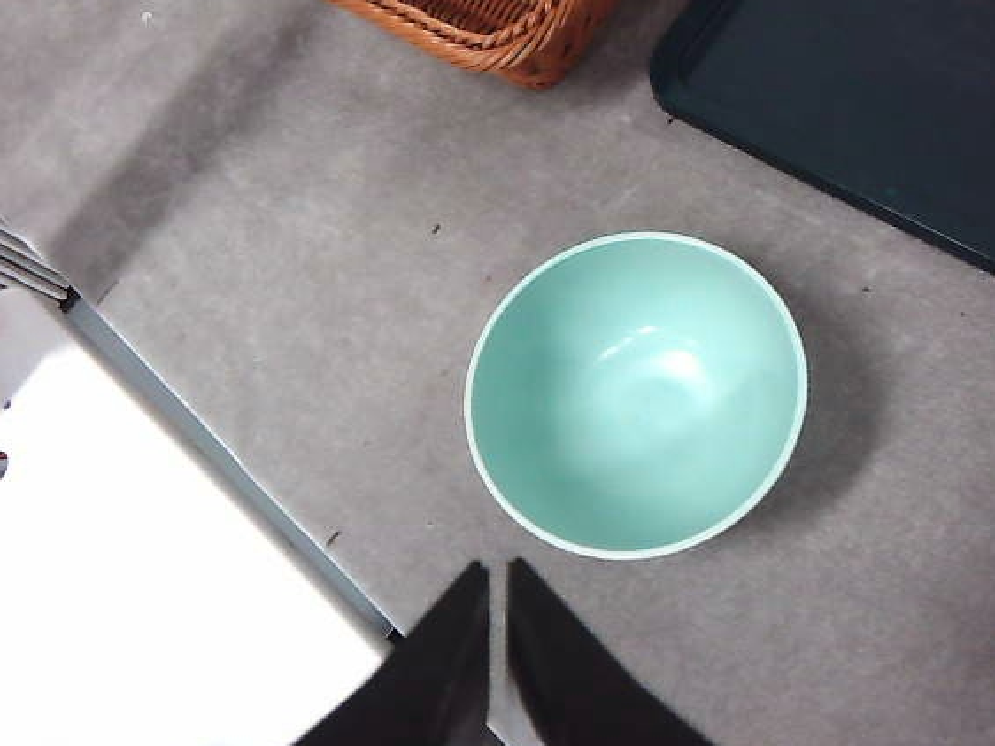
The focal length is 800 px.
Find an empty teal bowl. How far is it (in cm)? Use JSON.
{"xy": [638, 396], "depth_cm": 33.3}
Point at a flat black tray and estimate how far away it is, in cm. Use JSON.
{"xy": [877, 98], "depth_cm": 33.2}
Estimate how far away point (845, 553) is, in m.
0.289
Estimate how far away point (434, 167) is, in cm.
41.0
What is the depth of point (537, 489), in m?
0.304
